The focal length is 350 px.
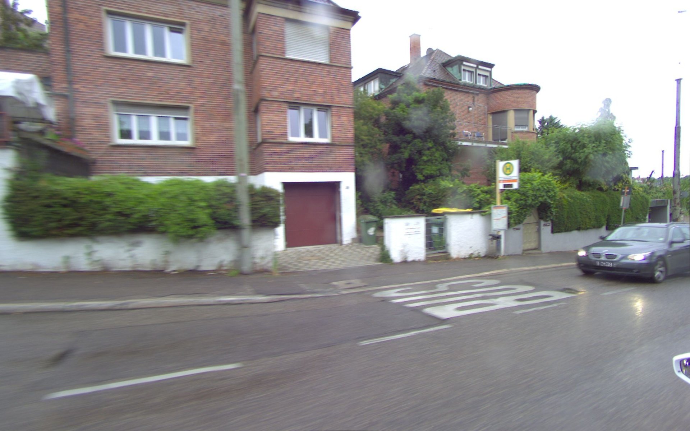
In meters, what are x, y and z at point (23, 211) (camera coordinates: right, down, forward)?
(-6.39, -0.13, 6.98)

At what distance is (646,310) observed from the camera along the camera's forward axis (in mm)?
6139

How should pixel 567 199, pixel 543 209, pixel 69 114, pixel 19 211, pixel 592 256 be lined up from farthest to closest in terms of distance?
pixel 567 199 > pixel 543 209 > pixel 69 114 > pixel 592 256 > pixel 19 211

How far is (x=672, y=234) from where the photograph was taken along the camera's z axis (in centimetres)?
992

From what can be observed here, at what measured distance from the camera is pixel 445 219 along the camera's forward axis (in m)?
12.0

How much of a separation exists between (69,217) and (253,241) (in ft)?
12.3

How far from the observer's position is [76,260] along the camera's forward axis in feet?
24.9

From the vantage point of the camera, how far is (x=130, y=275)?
7.84 meters

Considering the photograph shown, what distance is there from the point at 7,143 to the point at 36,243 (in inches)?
78.3

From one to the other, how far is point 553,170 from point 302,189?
12.7 metres

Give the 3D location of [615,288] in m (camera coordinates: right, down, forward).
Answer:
(6.99, 1.78, 9.23)

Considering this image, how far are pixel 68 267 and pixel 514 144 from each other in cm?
1795

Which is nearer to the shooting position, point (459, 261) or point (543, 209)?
point (459, 261)

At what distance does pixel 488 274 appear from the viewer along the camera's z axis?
9.98 metres

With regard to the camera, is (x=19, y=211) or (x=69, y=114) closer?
(x=19, y=211)

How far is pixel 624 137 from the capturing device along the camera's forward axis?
17.6m

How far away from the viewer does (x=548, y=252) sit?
1499cm

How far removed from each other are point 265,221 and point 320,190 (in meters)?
5.40

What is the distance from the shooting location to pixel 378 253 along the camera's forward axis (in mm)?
11874

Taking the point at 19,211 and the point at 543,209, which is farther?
the point at 543,209

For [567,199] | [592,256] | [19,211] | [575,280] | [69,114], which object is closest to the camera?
[19,211]

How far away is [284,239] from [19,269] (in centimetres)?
722

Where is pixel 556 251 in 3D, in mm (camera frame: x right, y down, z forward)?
(8963, 1374, 15147)
